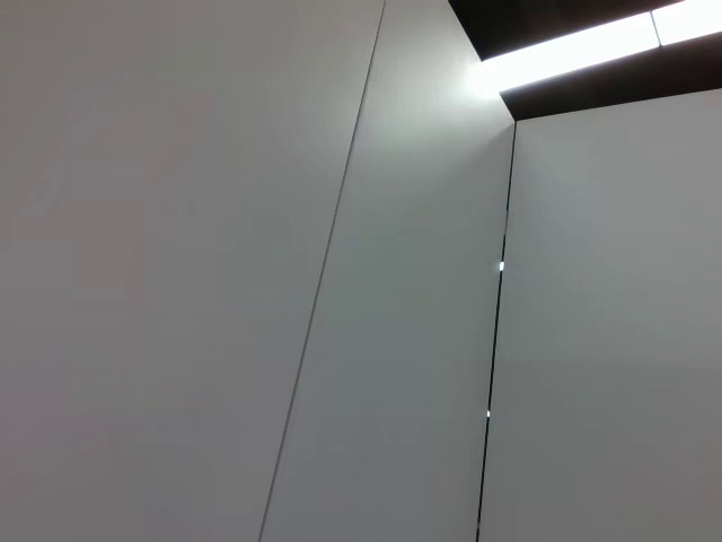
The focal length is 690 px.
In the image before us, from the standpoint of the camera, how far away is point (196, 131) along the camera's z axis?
18.69 inches

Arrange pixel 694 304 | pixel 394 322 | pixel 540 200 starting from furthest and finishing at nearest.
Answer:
pixel 540 200 → pixel 694 304 → pixel 394 322

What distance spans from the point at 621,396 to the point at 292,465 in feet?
1.713

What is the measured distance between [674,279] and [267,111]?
64.2cm

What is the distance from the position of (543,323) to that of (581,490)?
0.239 meters

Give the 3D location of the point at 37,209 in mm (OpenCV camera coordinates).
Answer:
(-168, -34, 369)

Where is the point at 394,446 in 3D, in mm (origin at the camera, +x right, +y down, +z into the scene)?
(42, 179, 714)

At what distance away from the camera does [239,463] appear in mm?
497

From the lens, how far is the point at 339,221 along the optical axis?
2.084 feet

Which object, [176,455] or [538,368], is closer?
[176,455]

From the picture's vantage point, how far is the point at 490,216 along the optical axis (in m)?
1.026

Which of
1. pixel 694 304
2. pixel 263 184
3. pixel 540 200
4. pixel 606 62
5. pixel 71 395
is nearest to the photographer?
pixel 71 395

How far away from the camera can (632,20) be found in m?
2.534

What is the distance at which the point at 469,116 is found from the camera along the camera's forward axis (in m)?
0.972

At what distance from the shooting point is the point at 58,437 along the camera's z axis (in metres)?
0.373

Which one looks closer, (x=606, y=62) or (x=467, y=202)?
(x=467, y=202)

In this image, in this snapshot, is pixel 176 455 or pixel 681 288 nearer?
pixel 176 455

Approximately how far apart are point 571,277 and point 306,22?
59.0 cm

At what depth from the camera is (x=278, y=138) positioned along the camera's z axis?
1.827 feet

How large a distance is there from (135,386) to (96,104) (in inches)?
6.65

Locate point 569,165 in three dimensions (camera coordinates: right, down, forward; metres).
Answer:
(0.344, -0.174, 1.104)

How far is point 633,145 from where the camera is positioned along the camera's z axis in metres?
1.058

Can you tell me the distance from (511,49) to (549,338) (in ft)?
7.202
